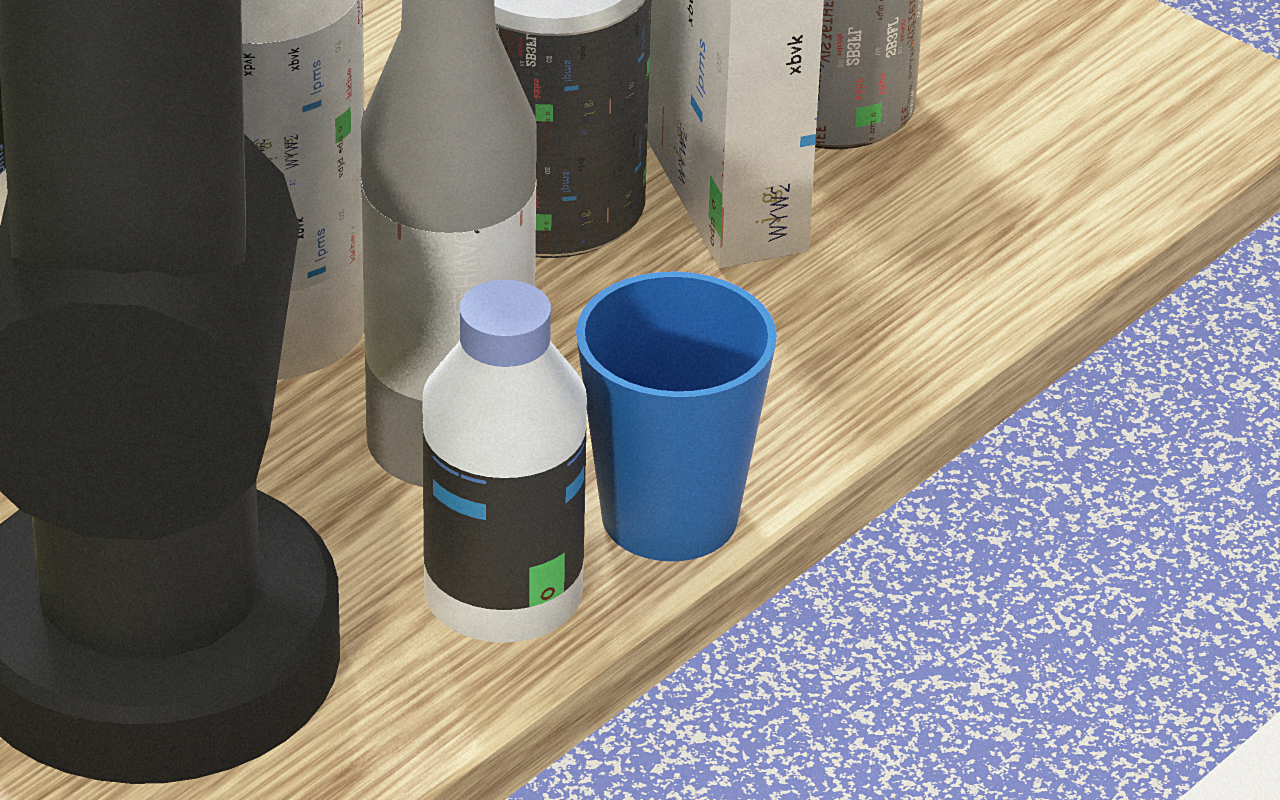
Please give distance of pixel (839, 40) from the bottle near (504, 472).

approx. 0.3 meters

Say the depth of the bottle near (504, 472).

approx. 1.5 meters

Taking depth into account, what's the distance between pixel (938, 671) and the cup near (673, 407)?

approx. 1.4 meters

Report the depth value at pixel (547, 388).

approx. 1.5 meters

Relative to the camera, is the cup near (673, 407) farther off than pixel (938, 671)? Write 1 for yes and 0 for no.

0

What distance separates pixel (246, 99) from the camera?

approx. 1.6 meters

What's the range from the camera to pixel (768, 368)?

approx. 1.6 meters

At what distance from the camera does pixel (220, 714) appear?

approx. 1.5 meters

